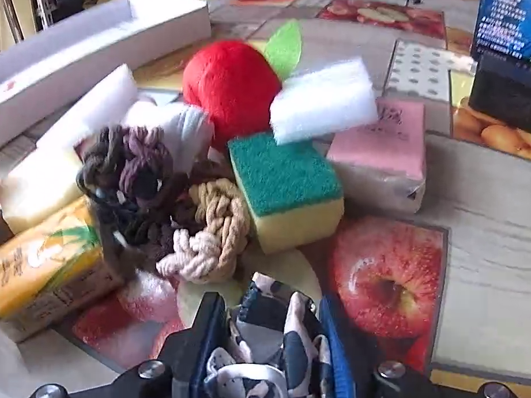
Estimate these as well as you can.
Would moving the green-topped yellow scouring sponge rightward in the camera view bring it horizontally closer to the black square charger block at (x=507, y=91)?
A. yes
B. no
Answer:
A
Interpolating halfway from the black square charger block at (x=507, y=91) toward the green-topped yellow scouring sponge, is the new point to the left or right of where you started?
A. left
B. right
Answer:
A
